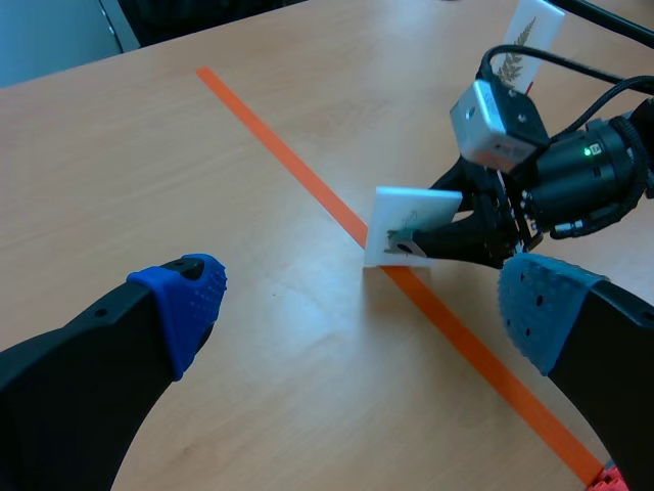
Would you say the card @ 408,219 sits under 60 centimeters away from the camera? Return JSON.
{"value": true}
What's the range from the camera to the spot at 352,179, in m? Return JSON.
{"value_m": 0.412}
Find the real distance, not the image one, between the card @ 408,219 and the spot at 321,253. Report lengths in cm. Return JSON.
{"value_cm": 9.3}
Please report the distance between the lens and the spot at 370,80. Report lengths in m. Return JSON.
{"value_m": 0.514}
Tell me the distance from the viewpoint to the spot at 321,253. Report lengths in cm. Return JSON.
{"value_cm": 35.8}
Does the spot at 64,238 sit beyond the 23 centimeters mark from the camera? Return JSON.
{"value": true}
